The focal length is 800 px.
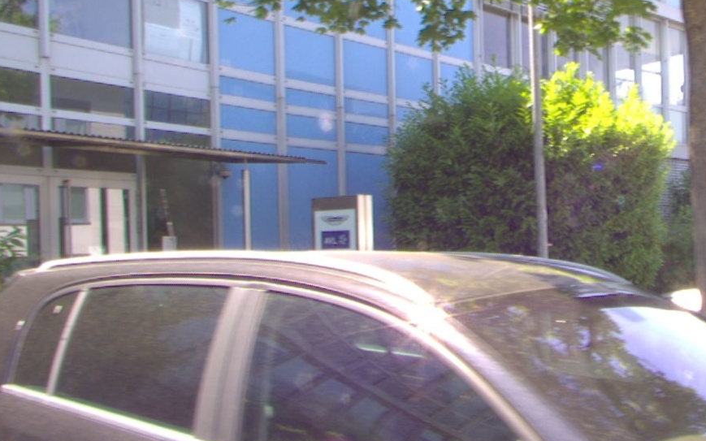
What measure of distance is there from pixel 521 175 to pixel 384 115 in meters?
4.29

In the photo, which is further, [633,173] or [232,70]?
[232,70]

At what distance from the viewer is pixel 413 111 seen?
41.9 feet

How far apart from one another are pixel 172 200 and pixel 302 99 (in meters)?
2.53

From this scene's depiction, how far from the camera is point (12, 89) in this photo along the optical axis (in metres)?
11.6

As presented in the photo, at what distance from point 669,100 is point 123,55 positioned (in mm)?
14678

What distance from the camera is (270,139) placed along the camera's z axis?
12.9 metres

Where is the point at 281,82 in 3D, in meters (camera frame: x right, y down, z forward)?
(-1.07, -2.08, 13.05)

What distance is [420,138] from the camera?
11767 mm

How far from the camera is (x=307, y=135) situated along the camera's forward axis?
13.4m

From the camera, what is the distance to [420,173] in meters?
11.7

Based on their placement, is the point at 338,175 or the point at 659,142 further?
the point at 338,175

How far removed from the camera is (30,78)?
11.0m

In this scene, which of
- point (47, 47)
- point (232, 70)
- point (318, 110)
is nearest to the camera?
point (47, 47)

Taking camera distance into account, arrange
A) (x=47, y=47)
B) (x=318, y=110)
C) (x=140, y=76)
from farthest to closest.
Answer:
(x=318, y=110), (x=140, y=76), (x=47, y=47)

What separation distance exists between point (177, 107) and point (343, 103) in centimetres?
267

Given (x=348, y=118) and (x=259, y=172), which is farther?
(x=348, y=118)

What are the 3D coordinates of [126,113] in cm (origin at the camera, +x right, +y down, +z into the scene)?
(-337, -156, 1311)

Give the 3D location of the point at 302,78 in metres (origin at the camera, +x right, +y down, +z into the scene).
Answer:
(-0.76, -2.21, 13.38)

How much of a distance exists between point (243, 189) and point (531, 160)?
14.5 ft

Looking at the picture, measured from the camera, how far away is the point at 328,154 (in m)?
13.7

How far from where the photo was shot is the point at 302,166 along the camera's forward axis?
13.3 m

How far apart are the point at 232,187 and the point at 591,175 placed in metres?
5.32
